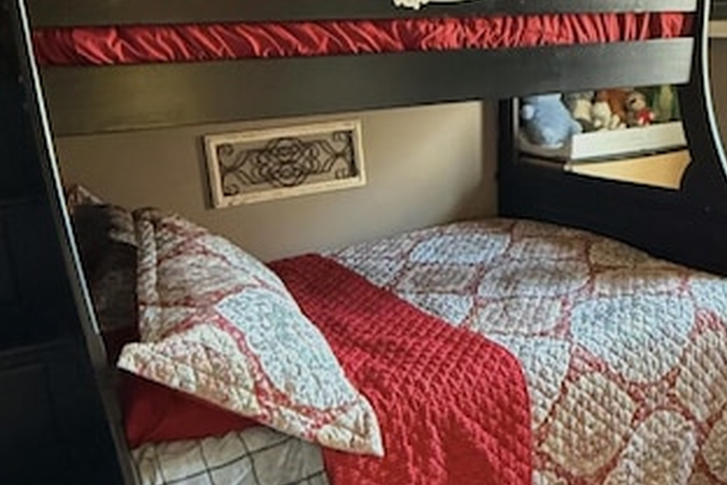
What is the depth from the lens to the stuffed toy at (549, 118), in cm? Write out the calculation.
Edges: (518, 125), (579, 126)
Actual size parallel to the image plane: about 26.3 cm
Size in pixels = sqrt((579 - 518)^2 + (126 - 125)^2) = 61 px
Focal length: about 740 px
Distance from the camera = focal length * actual size / size in pixels = 740 * 26.3 / 61 = 319.0 cm
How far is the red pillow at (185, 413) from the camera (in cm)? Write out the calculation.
Edges: (119, 381), (257, 426)
Actual size parallel to the image plane: about 29.7 cm
Size in pixels = sqrt((257 - 119)^2 + (426 - 381)^2) = 145 px
Distance from the camera = focal length * actual size / size in pixels = 740 * 29.7 / 145 = 151.6 cm
